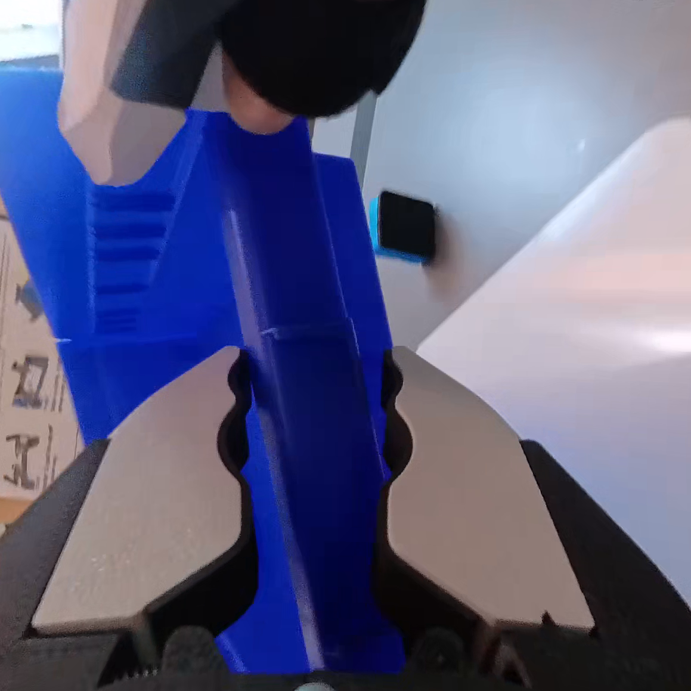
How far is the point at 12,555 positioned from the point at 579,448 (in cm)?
26.1

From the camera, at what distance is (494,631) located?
0.198 ft

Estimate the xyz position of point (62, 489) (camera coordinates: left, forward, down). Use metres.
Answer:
(0.048, 0.077, 0.025)

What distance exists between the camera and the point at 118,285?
24.6 centimetres

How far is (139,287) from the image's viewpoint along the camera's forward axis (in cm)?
25.2

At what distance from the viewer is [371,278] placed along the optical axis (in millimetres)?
185

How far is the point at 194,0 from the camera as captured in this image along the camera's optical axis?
70mm

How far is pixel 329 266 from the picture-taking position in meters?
0.121

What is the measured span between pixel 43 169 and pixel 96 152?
0.096 m

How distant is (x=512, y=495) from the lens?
0.081 metres

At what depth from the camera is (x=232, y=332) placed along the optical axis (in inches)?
11.79

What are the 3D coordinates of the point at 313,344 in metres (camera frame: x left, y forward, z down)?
(0.008, 0.116, 0.000)

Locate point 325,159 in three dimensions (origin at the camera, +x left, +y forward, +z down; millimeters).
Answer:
(9, 188, -69)

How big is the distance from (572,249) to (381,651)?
247mm

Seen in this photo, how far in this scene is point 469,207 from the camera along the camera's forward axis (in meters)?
0.373
